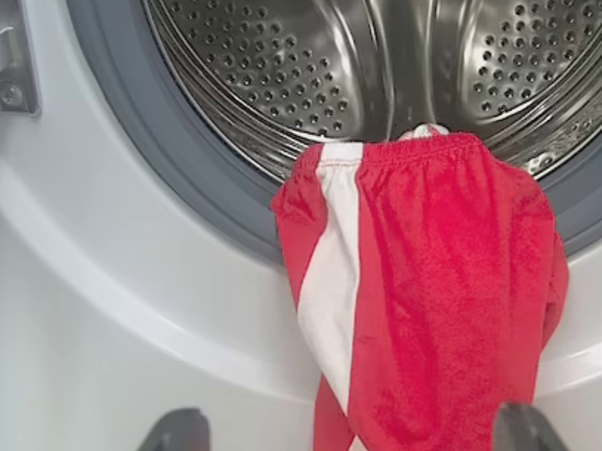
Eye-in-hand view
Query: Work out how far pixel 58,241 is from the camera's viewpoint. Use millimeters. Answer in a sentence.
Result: In camera coordinates, pixel 58,241 has a depth of 414mm.
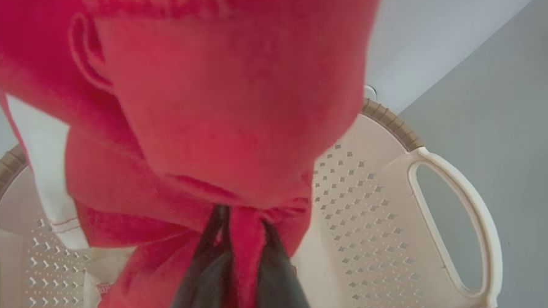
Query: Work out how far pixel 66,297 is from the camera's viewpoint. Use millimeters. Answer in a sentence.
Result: In camera coordinates, pixel 66,297 has a depth of 227mm.
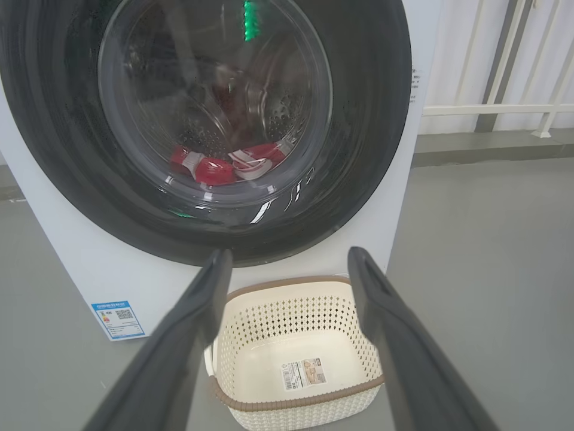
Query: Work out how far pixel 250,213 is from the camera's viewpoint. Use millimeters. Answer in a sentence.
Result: In camera coordinates, pixel 250,213 has a depth of 455mm.
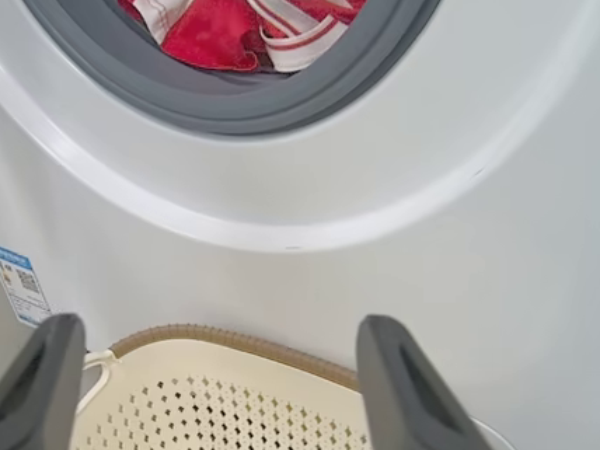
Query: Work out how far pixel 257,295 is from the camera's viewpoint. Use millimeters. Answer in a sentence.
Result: In camera coordinates, pixel 257,295 has a depth of 500mm.
